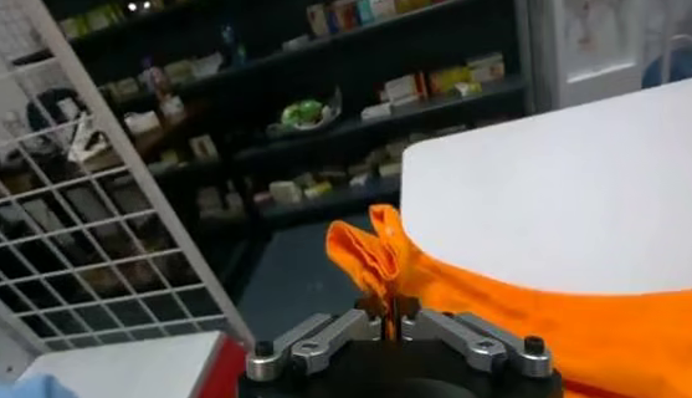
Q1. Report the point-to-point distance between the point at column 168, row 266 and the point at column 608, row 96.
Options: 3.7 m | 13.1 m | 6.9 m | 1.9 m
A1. 1.9 m

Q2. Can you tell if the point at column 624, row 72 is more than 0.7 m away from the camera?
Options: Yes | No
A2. Yes

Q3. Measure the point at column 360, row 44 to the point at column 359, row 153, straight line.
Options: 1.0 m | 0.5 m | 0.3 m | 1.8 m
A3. 0.5 m

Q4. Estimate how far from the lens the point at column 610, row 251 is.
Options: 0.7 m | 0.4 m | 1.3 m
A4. 0.4 m

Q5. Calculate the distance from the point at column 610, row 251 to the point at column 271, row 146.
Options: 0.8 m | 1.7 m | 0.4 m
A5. 1.7 m

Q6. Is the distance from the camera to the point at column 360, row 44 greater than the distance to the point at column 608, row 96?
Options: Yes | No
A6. Yes

